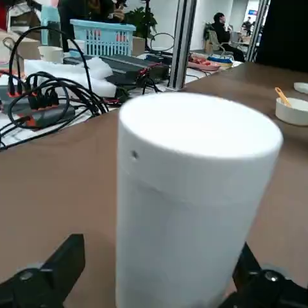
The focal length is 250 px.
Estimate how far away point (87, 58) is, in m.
0.825
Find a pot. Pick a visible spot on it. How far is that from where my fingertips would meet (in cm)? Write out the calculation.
Where the fingertips would meet: pixel (158, 238), depth ≈ 15.6 cm
Pot: pixel (190, 192), depth ≈ 7.3 cm
Forward = object depth - fingertip depth = 7.3 - 15.6 = -8.3 cm
Right of the fingertips ≈ 1.4 cm
Down from the fingertips ≈ -4.0 cm
Total distance = √(forward² + right² + down²) = √((-8.3)² + 1.4² + (-4.0)²) = 9.3 cm
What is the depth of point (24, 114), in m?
0.457
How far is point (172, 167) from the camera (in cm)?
7.0
